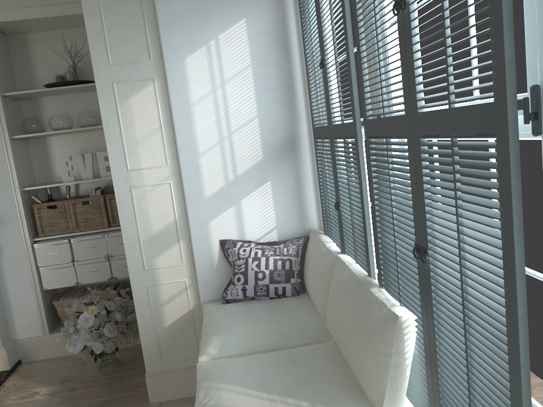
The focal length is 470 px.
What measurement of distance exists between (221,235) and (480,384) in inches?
75.7

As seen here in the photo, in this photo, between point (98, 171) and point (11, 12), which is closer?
point (11, 12)

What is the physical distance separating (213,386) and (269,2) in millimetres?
2058

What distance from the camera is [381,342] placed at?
4.93 feet

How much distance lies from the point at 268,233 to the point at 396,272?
4.54 feet

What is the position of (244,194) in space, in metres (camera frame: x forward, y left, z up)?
(2.82, 0.16, 0.05)

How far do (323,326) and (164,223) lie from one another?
3.82 feet

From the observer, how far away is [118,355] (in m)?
3.46

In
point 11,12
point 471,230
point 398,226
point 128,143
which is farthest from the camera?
point 11,12

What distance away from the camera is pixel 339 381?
172cm

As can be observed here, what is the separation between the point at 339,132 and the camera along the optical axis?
6.72ft

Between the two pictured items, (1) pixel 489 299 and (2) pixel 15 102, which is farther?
(2) pixel 15 102

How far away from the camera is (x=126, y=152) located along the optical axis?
275cm

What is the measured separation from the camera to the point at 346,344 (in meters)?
1.77

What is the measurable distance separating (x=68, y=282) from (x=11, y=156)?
107cm

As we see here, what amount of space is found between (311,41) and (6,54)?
9.02 feet

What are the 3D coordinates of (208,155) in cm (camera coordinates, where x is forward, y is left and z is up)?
(276, 37, 29)

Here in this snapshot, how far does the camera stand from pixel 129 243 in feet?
9.25

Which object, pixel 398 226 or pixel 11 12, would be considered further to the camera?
pixel 11 12

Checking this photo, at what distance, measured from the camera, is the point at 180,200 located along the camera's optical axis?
9.24ft

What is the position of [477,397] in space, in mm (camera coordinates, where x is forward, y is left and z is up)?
(1117, -489, -462)

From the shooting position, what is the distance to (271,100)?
2.76 meters

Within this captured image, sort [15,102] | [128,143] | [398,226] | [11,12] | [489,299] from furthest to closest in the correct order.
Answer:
[15,102], [11,12], [128,143], [398,226], [489,299]
